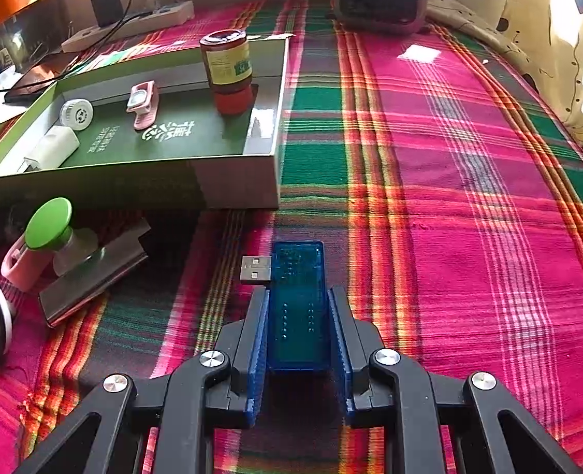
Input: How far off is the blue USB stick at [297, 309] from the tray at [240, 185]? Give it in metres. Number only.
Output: 0.065
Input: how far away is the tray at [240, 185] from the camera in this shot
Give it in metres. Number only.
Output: 0.148
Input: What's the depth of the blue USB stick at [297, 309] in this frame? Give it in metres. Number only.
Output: 0.119
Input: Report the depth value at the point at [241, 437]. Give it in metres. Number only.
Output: 0.101
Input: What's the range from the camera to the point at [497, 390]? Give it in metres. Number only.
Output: 0.062
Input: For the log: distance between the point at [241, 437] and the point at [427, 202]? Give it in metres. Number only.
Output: 0.144
